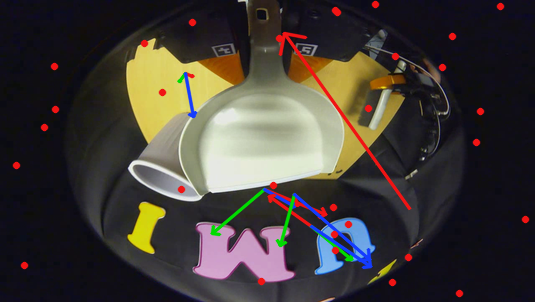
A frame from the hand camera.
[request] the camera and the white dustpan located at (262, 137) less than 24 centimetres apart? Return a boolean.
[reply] True
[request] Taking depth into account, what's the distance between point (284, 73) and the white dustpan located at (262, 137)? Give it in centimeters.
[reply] It comes to 9.0 centimetres.
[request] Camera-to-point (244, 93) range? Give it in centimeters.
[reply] Roughly 13.0 centimetres from the viewpoint.
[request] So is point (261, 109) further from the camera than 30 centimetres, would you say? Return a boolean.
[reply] False
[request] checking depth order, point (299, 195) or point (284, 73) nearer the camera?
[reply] Point (284, 73), it seems.
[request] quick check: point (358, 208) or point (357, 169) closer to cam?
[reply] Pretty sure it's point (358, 208).
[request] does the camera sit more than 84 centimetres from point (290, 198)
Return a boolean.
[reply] False
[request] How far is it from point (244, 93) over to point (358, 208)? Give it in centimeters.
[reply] They're about 57.9 centimetres apart.
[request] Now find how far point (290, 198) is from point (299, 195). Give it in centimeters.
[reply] It comes to 4.2 centimetres.
